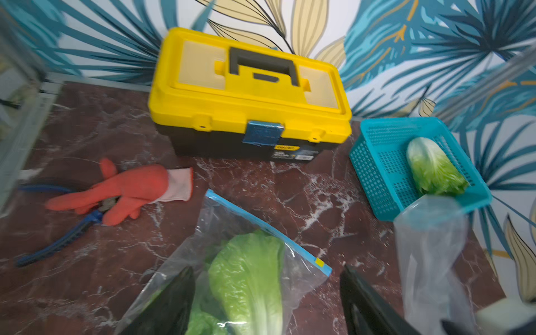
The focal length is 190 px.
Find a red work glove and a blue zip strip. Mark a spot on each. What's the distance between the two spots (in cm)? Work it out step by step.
Red work glove: pixel (148, 184), depth: about 34.8 cm
Blue zip strip: pixel (326, 270), depth: about 32.4 cm
Difference in the image plane: about 35.2 cm
Depth difference = 34.8 - 32.4 = 2.4 cm
Straight-line distance = sqrt(difference in the image plane^2 + depth difference^2) = sqrt(35.2^2 + 2.4^2) = 35.3 cm
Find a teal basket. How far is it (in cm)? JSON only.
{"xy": [388, 135], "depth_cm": 56.8}
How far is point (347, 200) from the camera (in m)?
0.496
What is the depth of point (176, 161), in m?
0.409
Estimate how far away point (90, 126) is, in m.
0.389
